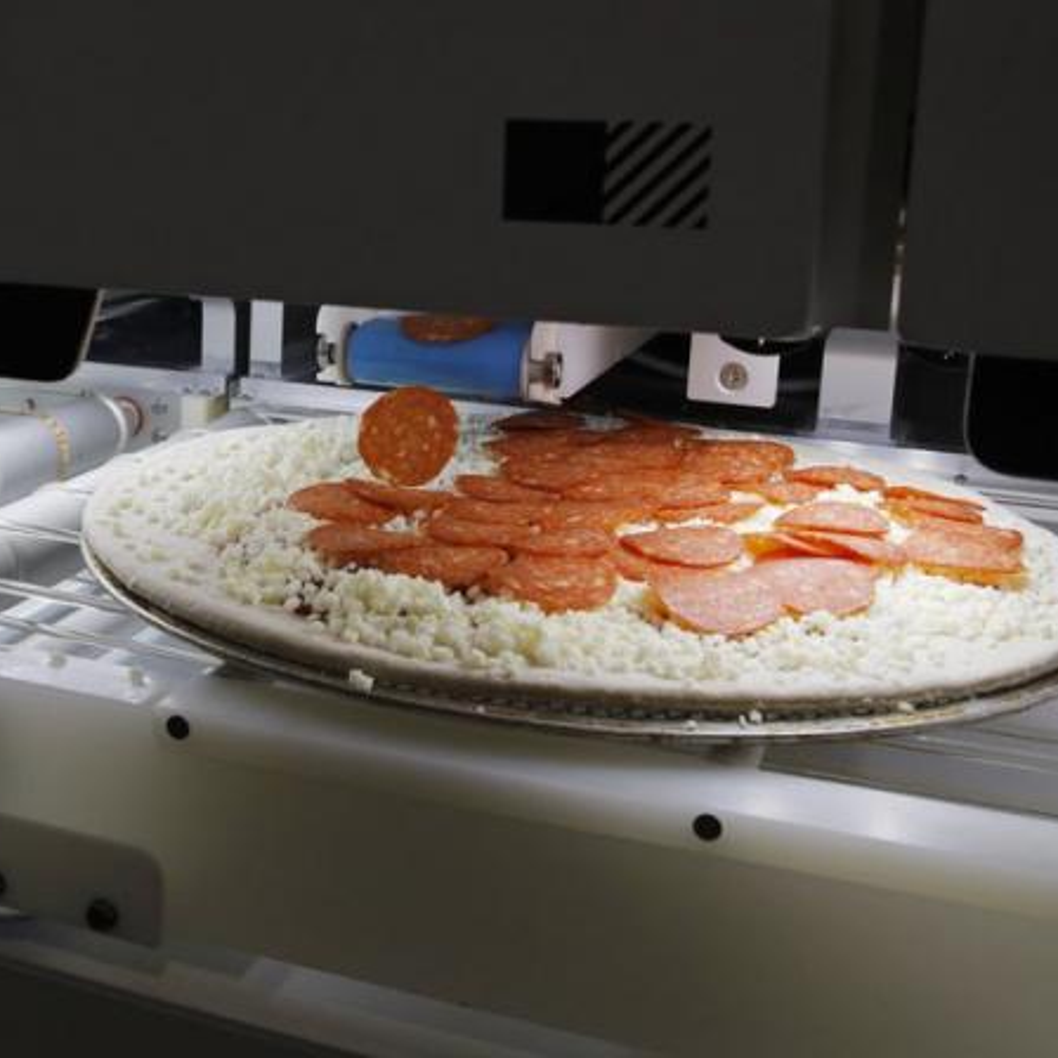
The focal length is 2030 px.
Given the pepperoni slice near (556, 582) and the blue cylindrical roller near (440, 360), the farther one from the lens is the blue cylindrical roller.
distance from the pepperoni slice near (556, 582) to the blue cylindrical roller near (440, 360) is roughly 0.26 meters
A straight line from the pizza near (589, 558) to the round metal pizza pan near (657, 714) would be 0.13 meters long.
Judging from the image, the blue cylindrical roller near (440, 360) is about 0.08 meters long.
